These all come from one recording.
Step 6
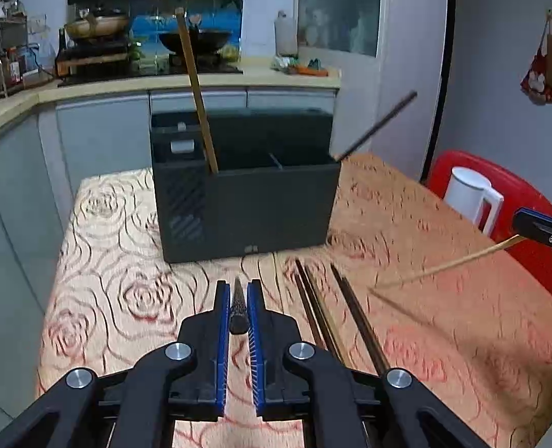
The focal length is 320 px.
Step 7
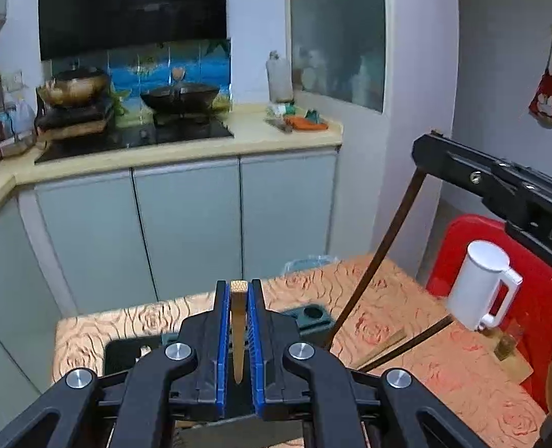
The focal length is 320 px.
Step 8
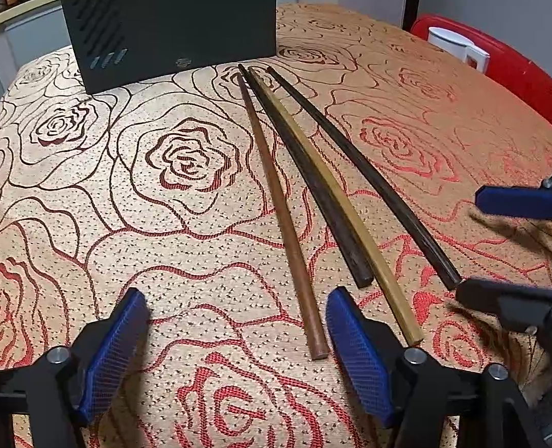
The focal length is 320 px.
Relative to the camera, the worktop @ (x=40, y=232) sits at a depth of 5.6 inches.
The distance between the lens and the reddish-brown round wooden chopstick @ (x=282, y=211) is 6.3 inches.
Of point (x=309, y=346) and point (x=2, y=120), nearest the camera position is point (x=309, y=346).
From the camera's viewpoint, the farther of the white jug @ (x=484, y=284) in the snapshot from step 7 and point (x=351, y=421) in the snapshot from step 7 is the white jug @ (x=484, y=284) in the snapshot from step 7.
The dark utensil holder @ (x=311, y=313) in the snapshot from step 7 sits 11.8 inches from the camera.
